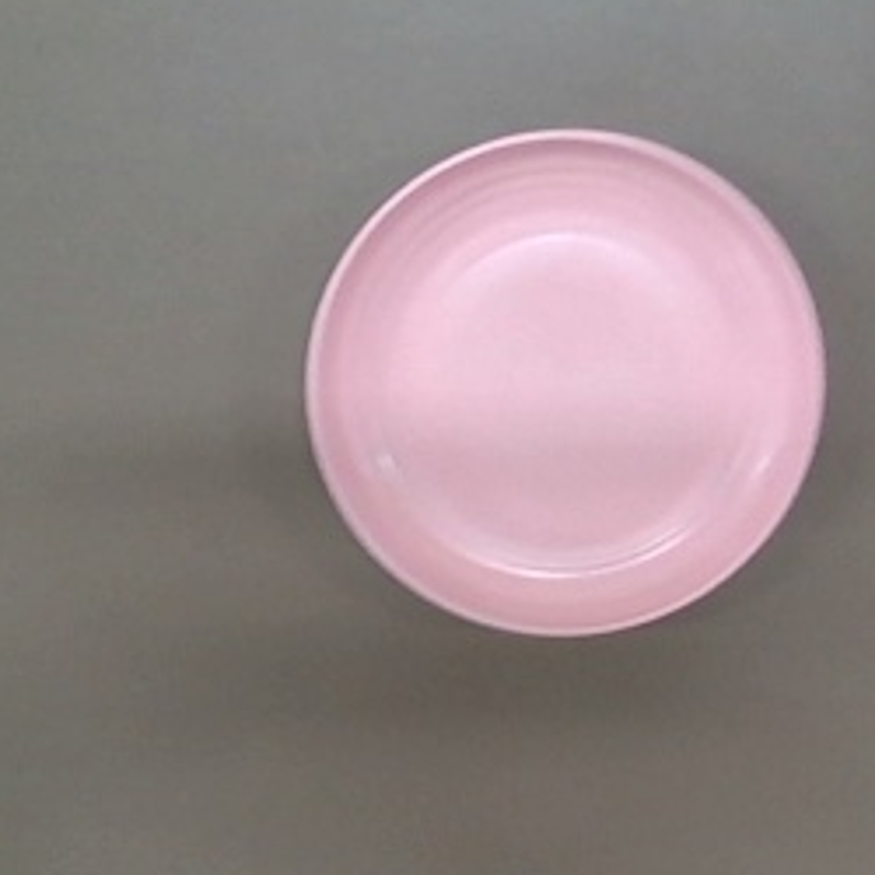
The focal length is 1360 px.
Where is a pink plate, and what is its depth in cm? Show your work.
Position in the image: (565, 386)
Edges: (306, 383), (824, 383)
Size in pixels = 824 - 306 = 518 px
Actual size ≈ 20.0 cm
Distance from the camera = focal length * actual size / size in pixels = 1360 * 20.0 / 518 = 52.5 cm
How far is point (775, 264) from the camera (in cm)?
51.7
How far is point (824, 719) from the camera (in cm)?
58.5
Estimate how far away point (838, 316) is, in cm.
54.3
